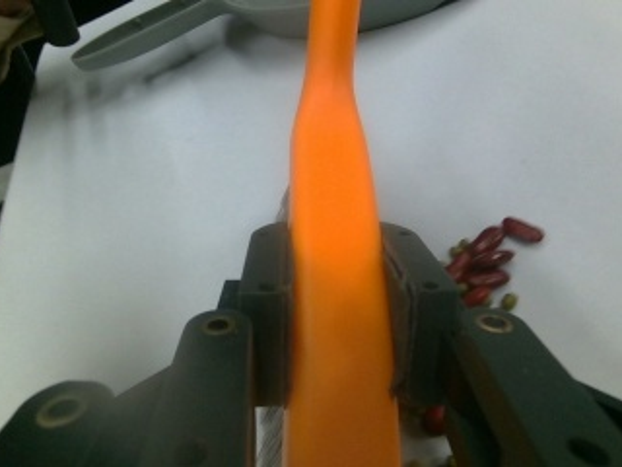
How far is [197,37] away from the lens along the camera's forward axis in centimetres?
32.0

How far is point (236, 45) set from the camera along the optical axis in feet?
0.97

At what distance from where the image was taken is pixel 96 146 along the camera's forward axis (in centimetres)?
27.6

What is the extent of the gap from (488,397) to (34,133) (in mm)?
364

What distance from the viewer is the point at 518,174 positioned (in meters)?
0.17

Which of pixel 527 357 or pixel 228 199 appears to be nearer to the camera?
pixel 527 357

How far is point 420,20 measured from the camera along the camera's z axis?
9.83 inches

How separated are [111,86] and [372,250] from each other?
0.31 metres

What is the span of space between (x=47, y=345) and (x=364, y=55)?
0.23 metres

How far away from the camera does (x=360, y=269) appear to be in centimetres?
8.8

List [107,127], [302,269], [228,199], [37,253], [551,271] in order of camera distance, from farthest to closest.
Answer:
[107,127], [37,253], [228,199], [551,271], [302,269]

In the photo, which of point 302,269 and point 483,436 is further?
point 302,269

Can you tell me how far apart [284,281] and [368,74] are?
18.5 cm

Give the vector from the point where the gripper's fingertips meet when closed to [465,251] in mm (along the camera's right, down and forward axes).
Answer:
(51, 0, 41)

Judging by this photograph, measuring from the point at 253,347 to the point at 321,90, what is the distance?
0.06 meters

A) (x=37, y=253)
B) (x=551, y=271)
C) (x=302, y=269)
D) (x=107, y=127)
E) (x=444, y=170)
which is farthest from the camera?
(x=107, y=127)

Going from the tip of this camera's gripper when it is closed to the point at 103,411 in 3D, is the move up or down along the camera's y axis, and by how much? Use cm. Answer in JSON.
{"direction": "down", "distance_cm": 1.8}

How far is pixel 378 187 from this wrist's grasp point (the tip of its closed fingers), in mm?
82

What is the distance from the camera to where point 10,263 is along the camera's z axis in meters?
0.23

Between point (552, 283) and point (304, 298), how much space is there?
0.10 meters

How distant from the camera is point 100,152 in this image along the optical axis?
270 millimetres

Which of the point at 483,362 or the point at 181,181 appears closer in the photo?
the point at 483,362

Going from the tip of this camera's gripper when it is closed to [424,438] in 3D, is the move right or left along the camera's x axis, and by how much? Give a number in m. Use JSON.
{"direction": "right", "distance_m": 0.026}

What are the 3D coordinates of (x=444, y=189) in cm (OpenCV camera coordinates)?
(5.4, -1.8, 17.5)

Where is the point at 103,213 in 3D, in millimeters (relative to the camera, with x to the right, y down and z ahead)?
(-117, -12, 233)

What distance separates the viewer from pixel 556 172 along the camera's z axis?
16.5cm

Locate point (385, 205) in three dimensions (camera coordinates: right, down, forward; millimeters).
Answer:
(31, -12, 179)
